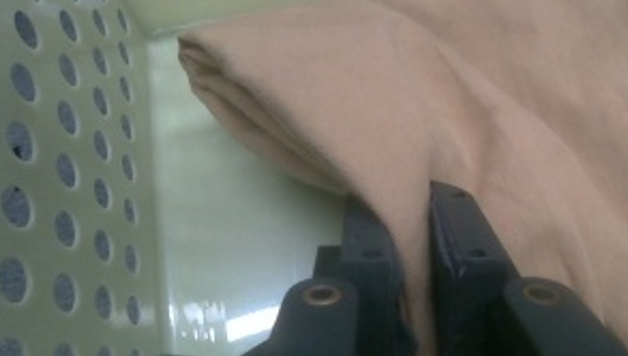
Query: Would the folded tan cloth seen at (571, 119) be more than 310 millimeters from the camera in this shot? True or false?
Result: False.
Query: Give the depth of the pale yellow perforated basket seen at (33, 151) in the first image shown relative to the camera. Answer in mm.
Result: About 108 millimeters.
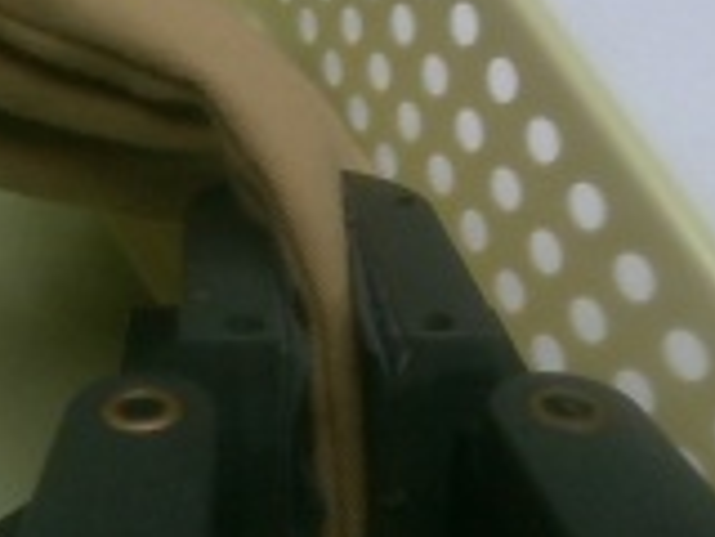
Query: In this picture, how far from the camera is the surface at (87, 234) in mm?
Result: About 224 millimeters.
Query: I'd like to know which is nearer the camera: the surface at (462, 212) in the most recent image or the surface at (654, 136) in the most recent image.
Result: The surface at (462, 212) in the most recent image.
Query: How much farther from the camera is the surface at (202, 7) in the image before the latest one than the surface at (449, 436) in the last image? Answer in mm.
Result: 110 millimeters.
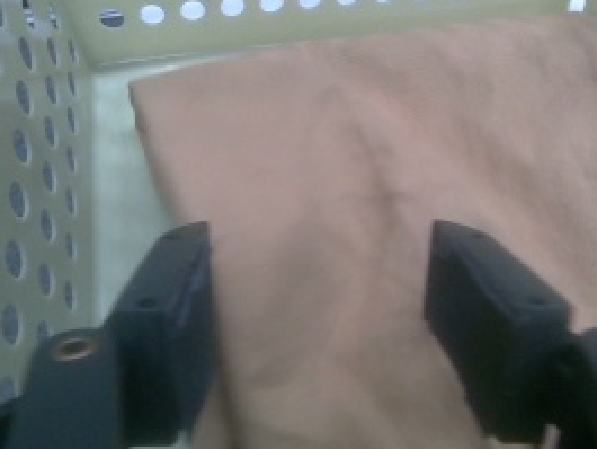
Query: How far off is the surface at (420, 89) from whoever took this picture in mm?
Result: About 173 millimeters.
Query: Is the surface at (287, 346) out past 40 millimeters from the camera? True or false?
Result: True.
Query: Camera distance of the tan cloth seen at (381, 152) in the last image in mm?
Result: About 153 millimeters.
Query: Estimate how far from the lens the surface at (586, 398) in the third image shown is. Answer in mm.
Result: About 63 millimeters.
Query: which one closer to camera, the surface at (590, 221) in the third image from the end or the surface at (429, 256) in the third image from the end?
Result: The surface at (429, 256) in the third image from the end.
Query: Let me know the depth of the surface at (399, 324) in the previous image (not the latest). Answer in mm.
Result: About 83 millimeters.
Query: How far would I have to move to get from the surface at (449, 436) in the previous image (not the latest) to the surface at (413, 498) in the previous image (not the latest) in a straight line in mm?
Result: About 6 millimeters.
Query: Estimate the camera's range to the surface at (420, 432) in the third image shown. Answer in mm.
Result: About 98 millimeters.
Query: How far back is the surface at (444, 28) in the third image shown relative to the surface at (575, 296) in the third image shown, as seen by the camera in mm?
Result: About 50 millimeters.
